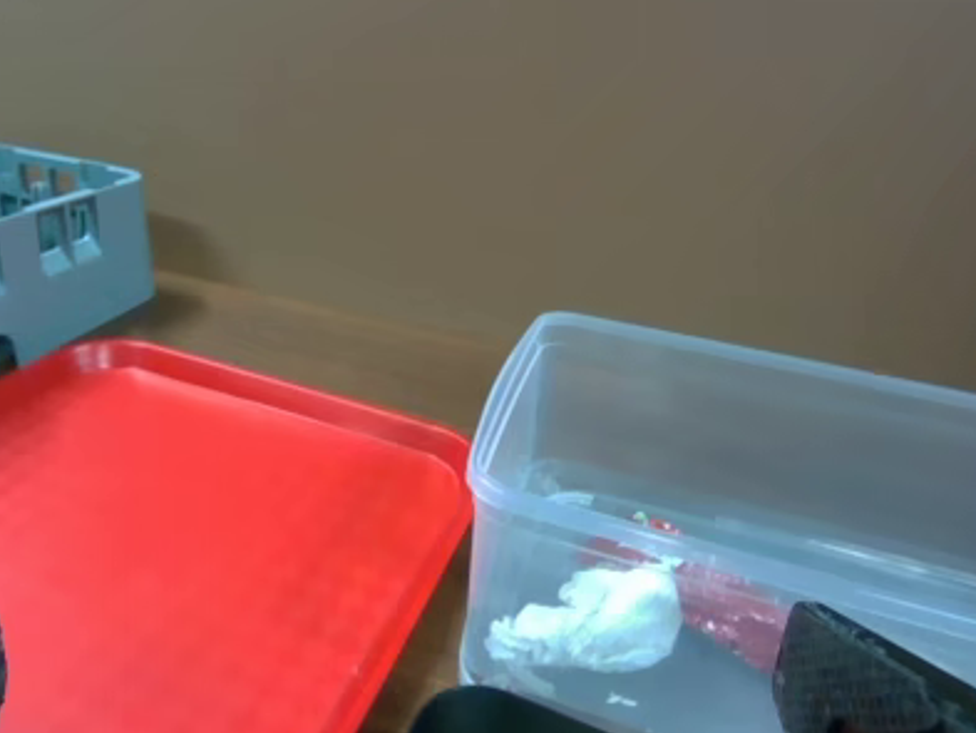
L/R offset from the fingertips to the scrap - right 0.07 m
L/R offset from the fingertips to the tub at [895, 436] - right 0.24 m
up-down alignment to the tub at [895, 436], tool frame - down 0.13 m
